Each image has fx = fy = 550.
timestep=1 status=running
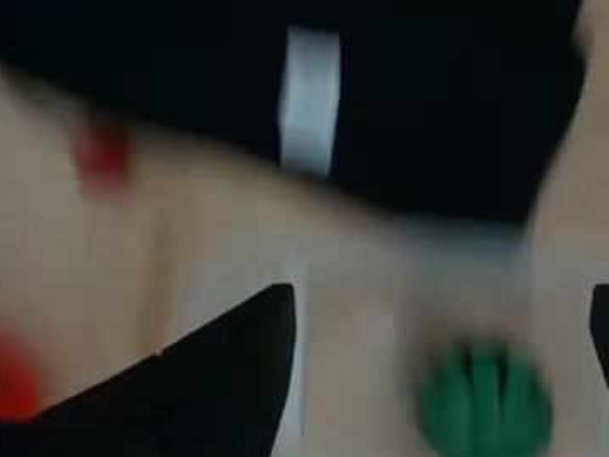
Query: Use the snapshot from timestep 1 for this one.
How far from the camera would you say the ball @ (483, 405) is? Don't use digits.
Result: twenty-one centimetres
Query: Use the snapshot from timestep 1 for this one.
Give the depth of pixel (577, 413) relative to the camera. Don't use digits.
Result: twenty-seven centimetres
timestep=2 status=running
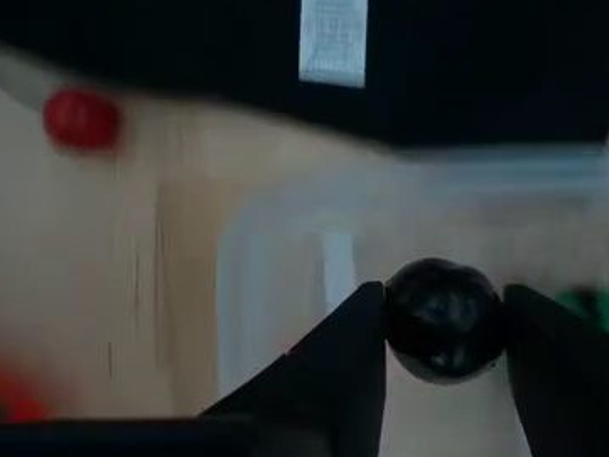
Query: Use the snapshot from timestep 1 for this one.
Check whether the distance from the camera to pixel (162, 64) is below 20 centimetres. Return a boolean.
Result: false
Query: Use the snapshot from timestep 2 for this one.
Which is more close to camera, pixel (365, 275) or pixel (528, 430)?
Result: pixel (528, 430)
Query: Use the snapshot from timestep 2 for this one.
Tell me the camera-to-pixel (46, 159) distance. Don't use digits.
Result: twenty-two centimetres
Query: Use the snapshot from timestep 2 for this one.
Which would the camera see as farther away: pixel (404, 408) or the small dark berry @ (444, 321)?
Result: pixel (404, 408)
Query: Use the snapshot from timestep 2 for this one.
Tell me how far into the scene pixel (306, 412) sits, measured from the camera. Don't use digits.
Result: six centimetres
